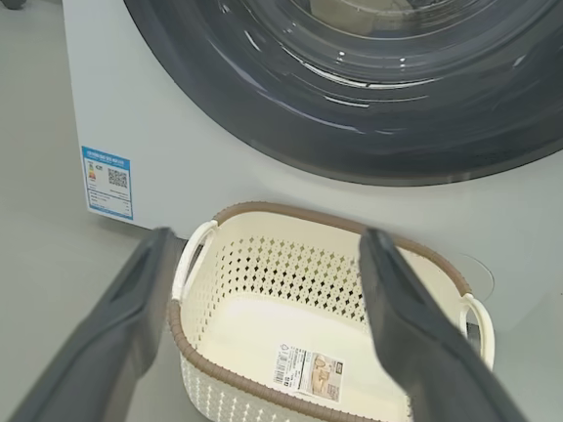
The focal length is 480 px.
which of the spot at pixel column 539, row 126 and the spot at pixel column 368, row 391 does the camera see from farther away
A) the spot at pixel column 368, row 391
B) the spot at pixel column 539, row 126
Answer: A
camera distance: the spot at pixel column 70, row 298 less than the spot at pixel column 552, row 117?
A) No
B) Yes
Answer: A
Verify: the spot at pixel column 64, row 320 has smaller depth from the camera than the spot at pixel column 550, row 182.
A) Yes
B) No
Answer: B
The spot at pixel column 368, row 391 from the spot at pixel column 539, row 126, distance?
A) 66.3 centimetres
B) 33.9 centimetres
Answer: B
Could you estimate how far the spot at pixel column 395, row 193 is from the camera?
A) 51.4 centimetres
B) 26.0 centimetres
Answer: A
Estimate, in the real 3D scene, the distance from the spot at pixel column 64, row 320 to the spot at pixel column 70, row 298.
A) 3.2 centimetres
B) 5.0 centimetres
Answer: A
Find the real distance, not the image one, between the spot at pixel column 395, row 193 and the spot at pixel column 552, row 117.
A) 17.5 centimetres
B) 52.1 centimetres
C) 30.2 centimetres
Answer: A
